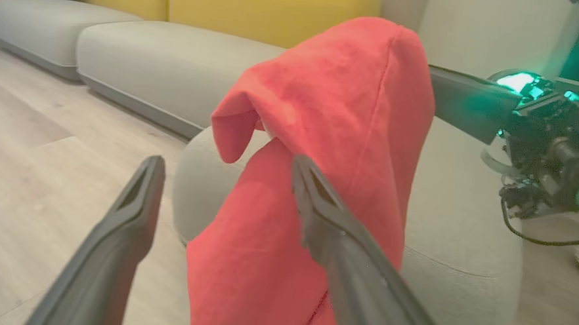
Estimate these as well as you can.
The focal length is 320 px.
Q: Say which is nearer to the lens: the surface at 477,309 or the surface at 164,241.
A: surface at 477,309
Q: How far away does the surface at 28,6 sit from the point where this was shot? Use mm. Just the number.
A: 1653
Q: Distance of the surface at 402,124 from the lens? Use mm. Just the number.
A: 184
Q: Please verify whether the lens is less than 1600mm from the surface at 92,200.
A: Yes
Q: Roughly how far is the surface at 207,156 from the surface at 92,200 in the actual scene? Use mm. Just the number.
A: 536
